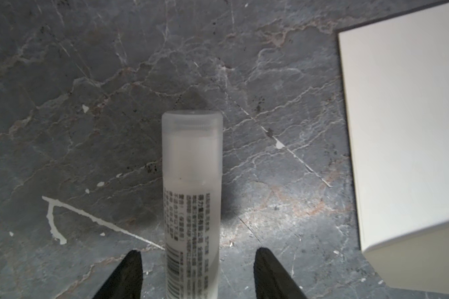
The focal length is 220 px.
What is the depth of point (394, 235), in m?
0.123
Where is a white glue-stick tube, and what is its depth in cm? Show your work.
Location: (191, 129)
Opposite edges: (164, 228), (219, 228)
Apparent size = 219 - 164 = 55 px
True size ≈ 2.3 cm
Depth = focal length · true size / apparent size = 220 · 2.3 / 55 = 9.2 cm
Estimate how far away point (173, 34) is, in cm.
9.9
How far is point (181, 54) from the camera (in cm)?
10.0
